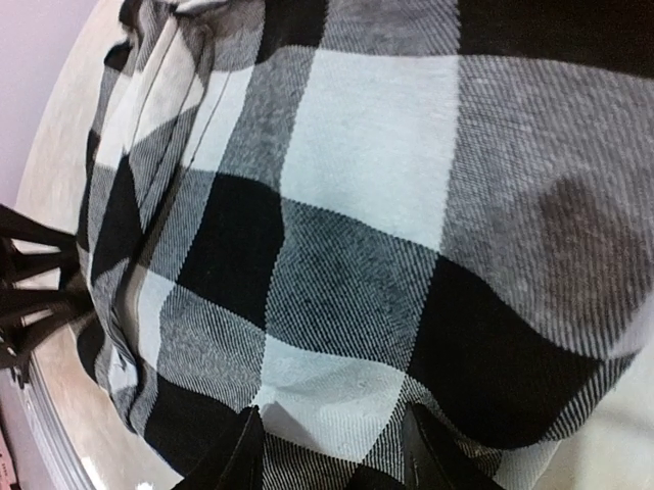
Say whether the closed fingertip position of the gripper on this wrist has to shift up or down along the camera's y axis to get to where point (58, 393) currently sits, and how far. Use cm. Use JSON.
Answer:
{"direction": "down", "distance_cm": 8.9}

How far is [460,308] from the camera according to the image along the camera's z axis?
0.071 metres

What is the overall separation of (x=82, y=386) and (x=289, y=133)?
0.852ft

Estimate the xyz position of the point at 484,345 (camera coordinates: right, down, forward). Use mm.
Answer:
(34, 22, 68)

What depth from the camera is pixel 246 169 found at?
0.098 metres

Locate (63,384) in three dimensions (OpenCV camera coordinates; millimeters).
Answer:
(-238, 126, 233)

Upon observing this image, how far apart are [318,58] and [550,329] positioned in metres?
0.087

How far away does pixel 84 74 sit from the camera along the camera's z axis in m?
0.296

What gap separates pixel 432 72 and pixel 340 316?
0.063 m

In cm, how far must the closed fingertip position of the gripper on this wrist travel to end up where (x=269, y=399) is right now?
2.0

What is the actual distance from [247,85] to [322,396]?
96mm

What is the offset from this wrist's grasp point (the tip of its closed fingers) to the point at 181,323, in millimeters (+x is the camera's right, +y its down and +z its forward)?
(-50, -27, 13)

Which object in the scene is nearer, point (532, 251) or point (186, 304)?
point (532, 251)

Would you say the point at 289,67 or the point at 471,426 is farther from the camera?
the point at 289,67

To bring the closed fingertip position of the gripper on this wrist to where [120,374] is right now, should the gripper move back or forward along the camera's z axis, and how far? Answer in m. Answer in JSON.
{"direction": "forward", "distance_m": 0.032}

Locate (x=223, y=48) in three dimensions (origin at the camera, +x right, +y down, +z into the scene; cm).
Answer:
(-3.9, -7.2, 11.0)

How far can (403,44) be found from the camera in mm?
76

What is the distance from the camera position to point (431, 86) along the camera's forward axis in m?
0.073

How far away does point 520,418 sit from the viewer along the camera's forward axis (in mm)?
63

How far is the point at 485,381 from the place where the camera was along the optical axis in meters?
0.068

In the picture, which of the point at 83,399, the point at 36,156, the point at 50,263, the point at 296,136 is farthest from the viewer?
the point at 36,156

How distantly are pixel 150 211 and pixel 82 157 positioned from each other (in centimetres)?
21.3

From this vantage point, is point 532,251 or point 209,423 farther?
point 209,423

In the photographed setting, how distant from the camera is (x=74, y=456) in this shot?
22.3cm

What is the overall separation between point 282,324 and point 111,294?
0.245ft

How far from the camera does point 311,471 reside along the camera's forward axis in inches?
3.44

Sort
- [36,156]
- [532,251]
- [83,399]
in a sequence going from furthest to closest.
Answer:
[36,156], [83,399], [532,251]
